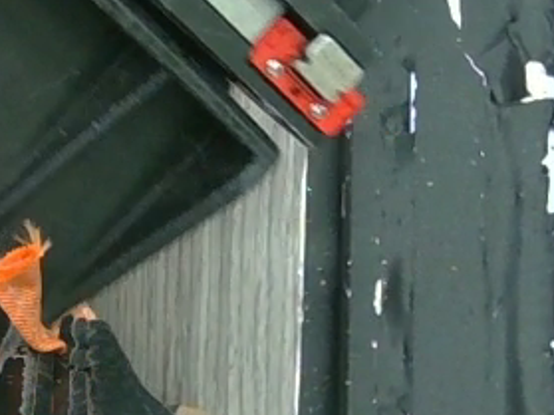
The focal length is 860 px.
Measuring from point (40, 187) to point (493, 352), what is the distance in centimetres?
16.5

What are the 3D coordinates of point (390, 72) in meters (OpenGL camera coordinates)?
(0.032, 0.041, -0.277)

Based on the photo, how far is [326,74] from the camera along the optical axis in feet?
0.413

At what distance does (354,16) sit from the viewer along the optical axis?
12.6cm

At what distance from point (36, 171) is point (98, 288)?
27 millimetres

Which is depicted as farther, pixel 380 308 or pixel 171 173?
pixel 380 308

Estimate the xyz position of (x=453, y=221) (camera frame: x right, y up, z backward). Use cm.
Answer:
(5.0, -0.4, -27.2)

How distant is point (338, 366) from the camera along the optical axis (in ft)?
0.879

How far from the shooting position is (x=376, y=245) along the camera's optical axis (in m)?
0.271

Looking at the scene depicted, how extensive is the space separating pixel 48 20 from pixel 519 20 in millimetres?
184

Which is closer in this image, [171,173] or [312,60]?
[312,60]

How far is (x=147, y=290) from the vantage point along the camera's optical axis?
0.266 meters

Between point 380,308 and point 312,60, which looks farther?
point 380,308

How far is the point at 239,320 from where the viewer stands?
10.51 inches

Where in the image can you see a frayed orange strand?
[12, 286]

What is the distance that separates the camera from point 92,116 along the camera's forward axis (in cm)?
14.0

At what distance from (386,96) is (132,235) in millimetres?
143

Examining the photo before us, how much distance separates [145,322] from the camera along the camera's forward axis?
0.868 ft
